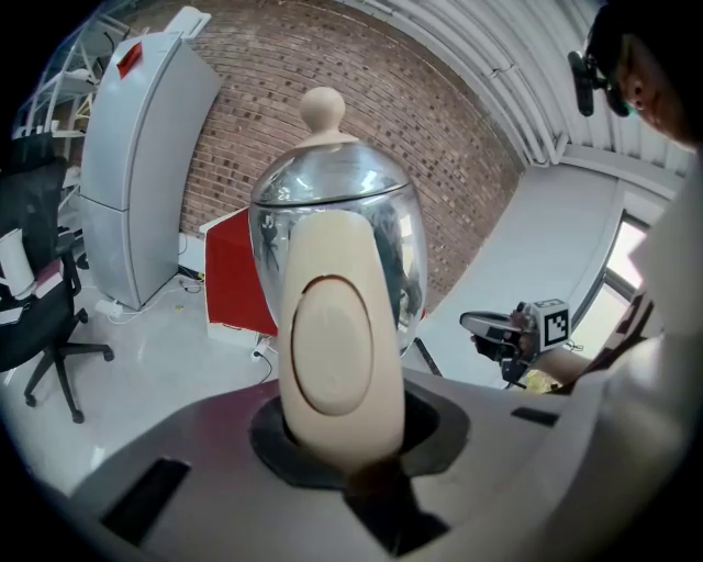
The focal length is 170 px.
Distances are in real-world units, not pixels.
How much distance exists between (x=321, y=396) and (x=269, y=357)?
44.04 inches

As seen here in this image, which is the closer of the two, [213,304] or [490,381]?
[213,304]

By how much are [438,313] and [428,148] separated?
171.5 centimetres

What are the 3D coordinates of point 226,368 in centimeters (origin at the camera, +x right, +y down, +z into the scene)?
(-74.0, 51.1, 76.1)

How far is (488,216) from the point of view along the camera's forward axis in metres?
1.41

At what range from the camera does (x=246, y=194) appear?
955 millimetres

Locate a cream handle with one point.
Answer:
(334, 339)

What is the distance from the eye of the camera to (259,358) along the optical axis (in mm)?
902

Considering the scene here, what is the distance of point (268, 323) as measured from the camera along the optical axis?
78.2 cm

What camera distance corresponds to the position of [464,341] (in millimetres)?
1497

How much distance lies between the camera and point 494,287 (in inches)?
54.28

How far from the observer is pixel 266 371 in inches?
34.19

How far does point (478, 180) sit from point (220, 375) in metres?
2.47

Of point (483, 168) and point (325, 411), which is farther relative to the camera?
point (483, 168)

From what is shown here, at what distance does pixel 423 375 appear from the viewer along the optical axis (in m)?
0.09

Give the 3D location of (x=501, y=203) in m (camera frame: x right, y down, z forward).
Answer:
(1.608, -0.845, 1.350)

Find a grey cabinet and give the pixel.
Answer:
(142,176)

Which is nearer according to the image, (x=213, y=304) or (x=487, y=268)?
(x=213, y=304)

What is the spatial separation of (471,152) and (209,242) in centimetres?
195.2
